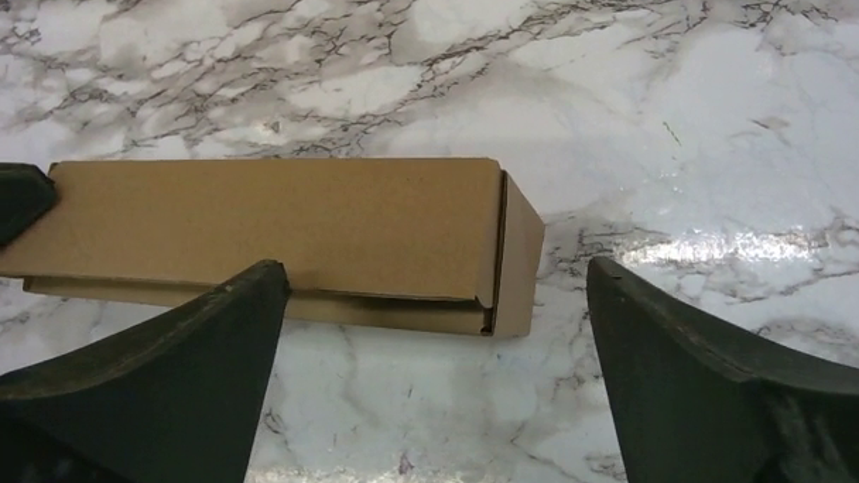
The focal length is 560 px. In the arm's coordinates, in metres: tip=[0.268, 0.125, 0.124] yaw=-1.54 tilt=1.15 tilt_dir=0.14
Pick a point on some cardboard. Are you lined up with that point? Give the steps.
Cardboard: pixel (418, 245)
Spot straight below the gripper: (436, 273)
Error right in the image ≈ -0.006 m
Error up in the image ≈ 0.009 m
Image right, in the arm's axes = (cos(yaw), sin(yaw)) = (cos(-1.54), sin(-1.54)) = (0.031, -1.000)
Image up, in the arm's axes = (-sin(yaw), cos(yaw)) = (1.000, 0.031)
Move = error right × image right + error up × image up = -0.006 × (0.031, -1.000) + 0.009 × (1.000, 0.031) = (0.009, 0.006) m
Target = tip + move = (0.268, 0.125) + (0.009, 0.006) = (0.277, 0.131) m
Distance to move = √(0.009² + 0.006²) = 0.011 m
Lined up (within 0.02 m)? 0.011 < 0.02, so yes
